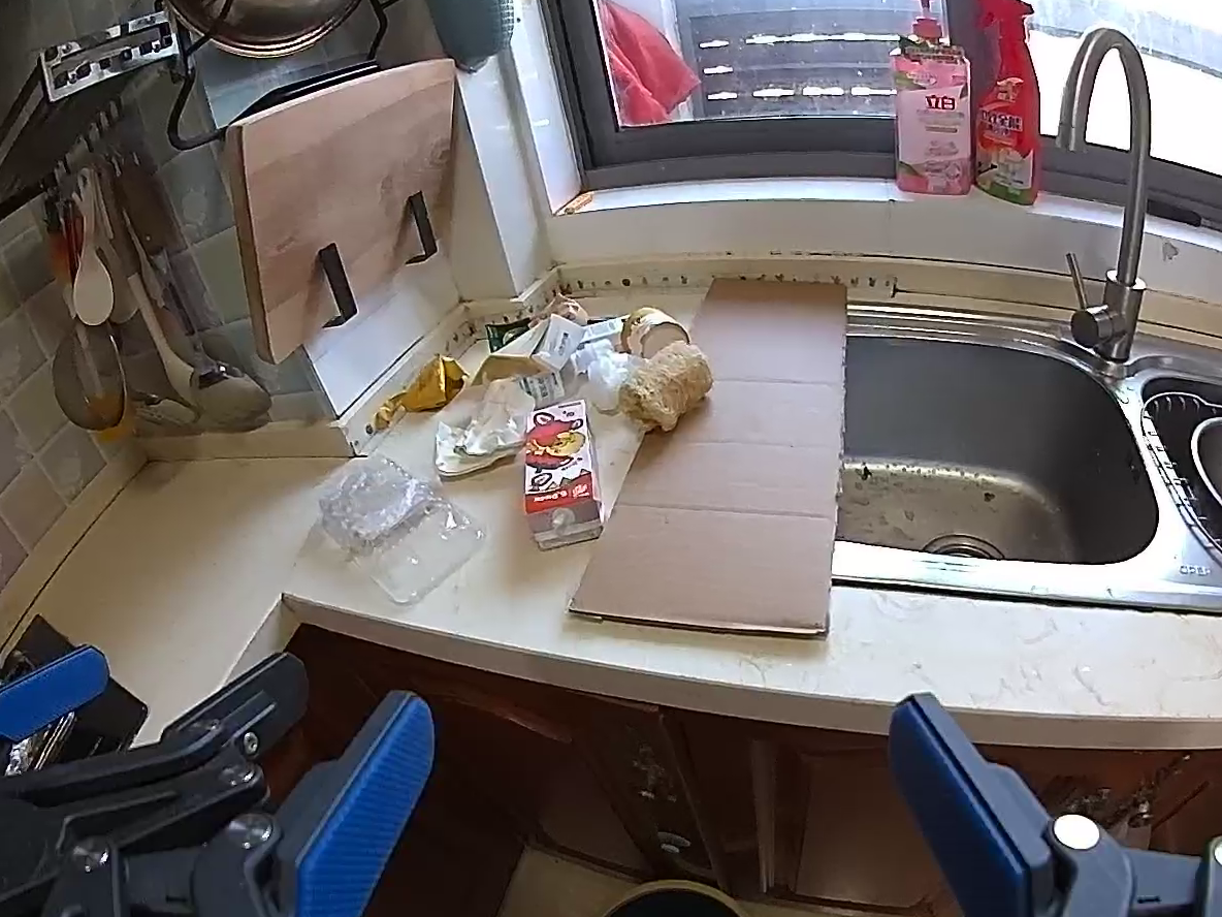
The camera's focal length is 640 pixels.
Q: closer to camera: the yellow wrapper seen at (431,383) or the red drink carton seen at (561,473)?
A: the red drink carton
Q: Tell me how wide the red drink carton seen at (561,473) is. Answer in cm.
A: 5.6 cm
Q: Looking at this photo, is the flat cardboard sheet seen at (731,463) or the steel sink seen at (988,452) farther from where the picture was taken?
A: the steel sink
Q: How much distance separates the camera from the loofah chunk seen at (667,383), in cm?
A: 51.8 cm
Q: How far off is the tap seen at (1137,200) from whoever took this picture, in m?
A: 0.429 m
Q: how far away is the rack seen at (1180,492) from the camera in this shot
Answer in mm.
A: 420 mm
